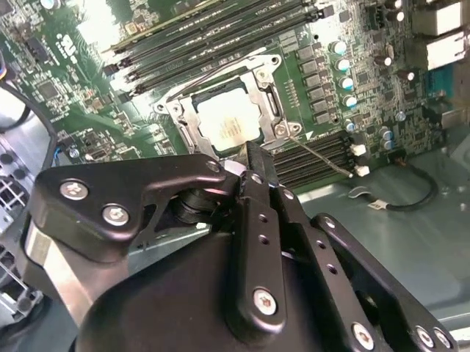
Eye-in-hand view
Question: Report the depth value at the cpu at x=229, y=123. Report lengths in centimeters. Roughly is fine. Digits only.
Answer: 23

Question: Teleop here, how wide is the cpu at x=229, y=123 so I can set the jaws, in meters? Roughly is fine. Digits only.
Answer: 0.05

